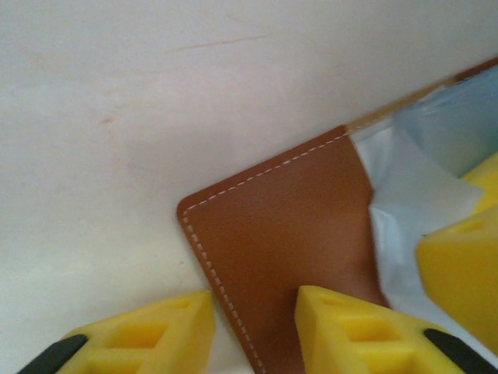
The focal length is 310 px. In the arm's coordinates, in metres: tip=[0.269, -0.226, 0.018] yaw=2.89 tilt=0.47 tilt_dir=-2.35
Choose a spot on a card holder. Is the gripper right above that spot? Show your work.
Card holder: at (282, 226)
Going straight down, the gripper lands at: (254, 299)
Error right in the picture ≈ 0.010 m
Error up in the picture ≈ 0.023 m
Picture right, in the arm's axes = (cos(yaw), sin(yaw)) = (cos(2.89), sin(2.89)) = (-0.969, 0.249)
Picture up, in the arm's axes = (-sin(yaw), cos(yaw)) = (-0.249, -0.969)
Move = error right × picture right + error up × picture up = 0.010 × (-0.969, 0.249) + 0.023 × (-0.249, -0.969) = (-0.015, -0.020) m
Goal = tip + move = (0.269, -0.226) + (-0.015, -0.020) = (0.254, -0.246) m
Length of the move = √((-0.015)² + (-0.020)²) = 0.025 m
Lined up (within 0.02 m)? 0.025 ≥ 0.02, so no
